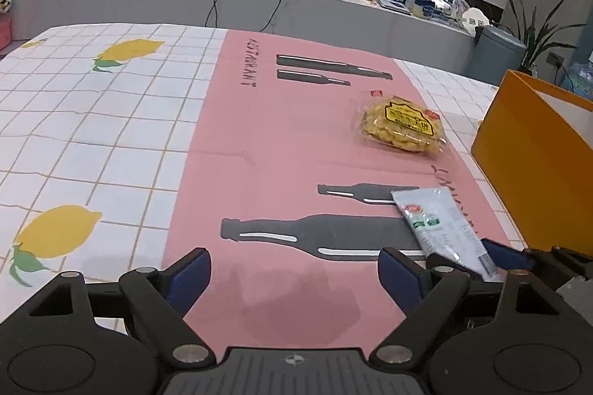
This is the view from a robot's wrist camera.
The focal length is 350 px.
[request] What is the depth value of the orange-rimmed box? Use a full sentence.
[reply] The camera's distance to the orange-rimmed box comes out to 22.6 cm.
[request] From the camera, how far is the yellow snack bag? Use a full sentence.
[reply] The range from the camera to the yellow snack bag is 33.7 cm.
[request] Check whether the width of the yellow snack bag is under 5 cm. Return a boolean.
[reply] False
